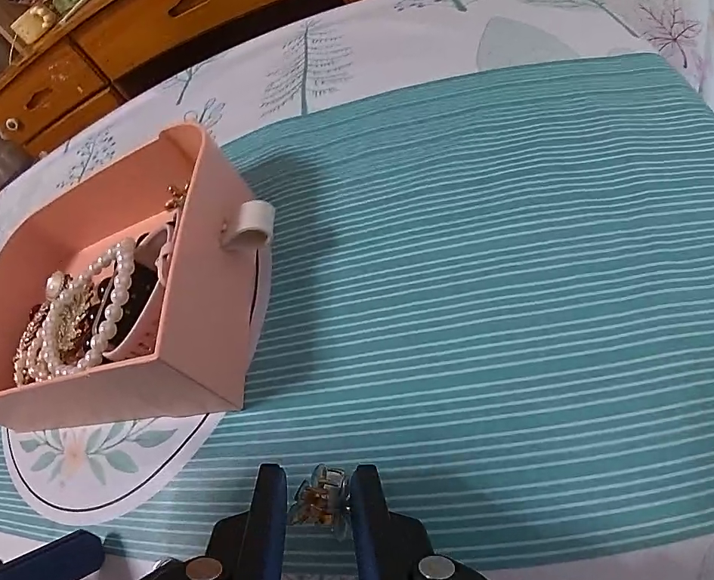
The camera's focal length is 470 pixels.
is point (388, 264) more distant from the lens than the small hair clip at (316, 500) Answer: Yes
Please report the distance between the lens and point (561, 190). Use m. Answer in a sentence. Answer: Its depth is about 0.174 meters.
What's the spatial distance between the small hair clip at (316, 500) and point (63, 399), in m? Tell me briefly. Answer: Looks like 0.117 meters.
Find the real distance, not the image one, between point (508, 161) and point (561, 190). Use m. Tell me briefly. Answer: Somewhere around 0.028 meters.
